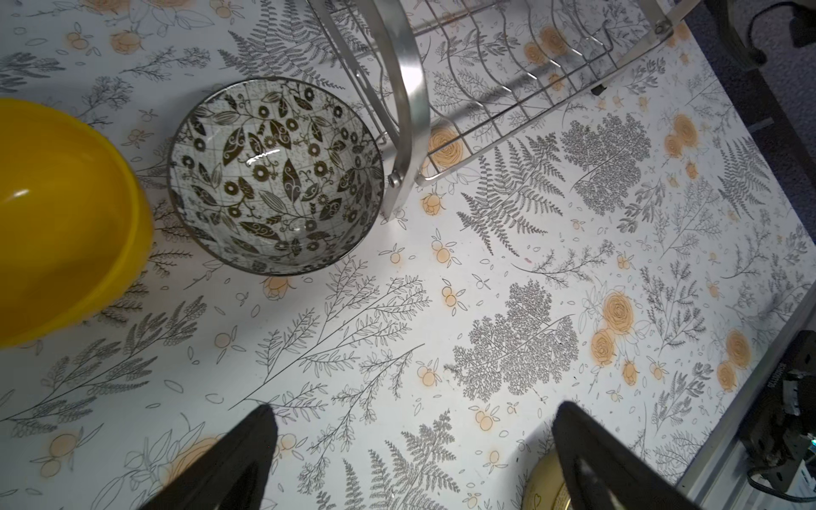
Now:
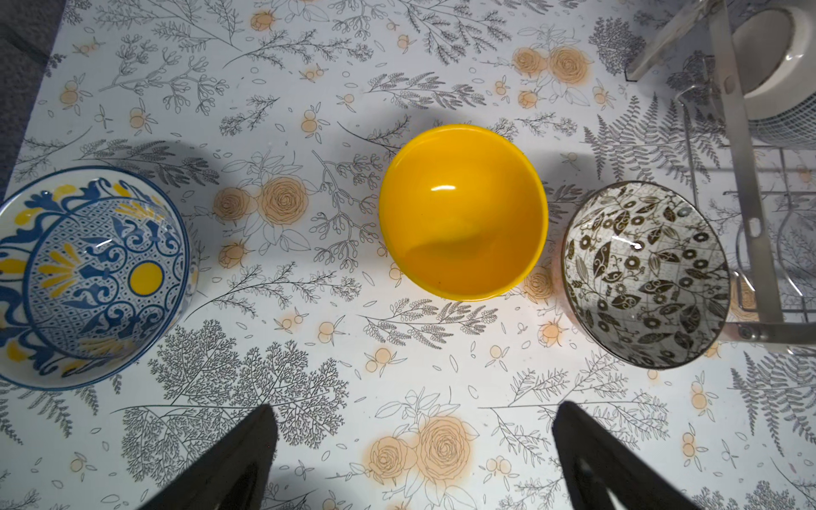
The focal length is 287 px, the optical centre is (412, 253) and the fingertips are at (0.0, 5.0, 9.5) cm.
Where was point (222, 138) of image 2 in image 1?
out of view
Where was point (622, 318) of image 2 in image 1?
[332, 227]
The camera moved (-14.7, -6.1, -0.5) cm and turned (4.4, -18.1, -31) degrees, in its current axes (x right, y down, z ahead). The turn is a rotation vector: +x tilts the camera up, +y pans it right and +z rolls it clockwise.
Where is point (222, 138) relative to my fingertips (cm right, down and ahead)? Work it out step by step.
Match in image 1: out of view, so can't triangulate
Depth by eye: about 24.2 cm
Right of the camera: about -16.1 cm
Down from the camera: about -9.1 cm
Offset = (right, down, depth) - fingertips = (-16.1, -9.1, 24.2) - (0.0, 5.0, 9.5) = (-16.1, -14.1, 14.7) cm
Between the fingers? no
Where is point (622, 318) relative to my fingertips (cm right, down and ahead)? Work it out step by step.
Match in image 1: (332, 227)
Lens distortion: small
With the camera's turn undone = (332, 227) rotated by (-4.4, 18.1, 31) degrees = (439, 236)
Disparity in x = 439 - 622 = -183 px
Pixels from centre = 439 - 412 = 27 px
Depth = (focal length * move right - pixels from centre * move ahead) / disparity = (287 * (-14.7) - 27 * (-0.5)) / (-183) = (-4218.9 - (-13.5)) / (-183) = -4205.4 / (-183) = 23.0 cm
Right of the camera: about 16.9 cm
Down from the camera: about 4.9 cm
Offset = (right, down, depth) - fingertips = (16.9, 4.9, 23.0) - (0.0, 5.0, 9.5) = (16.9, -0.1, 13.5) cm
Between the fingers? no
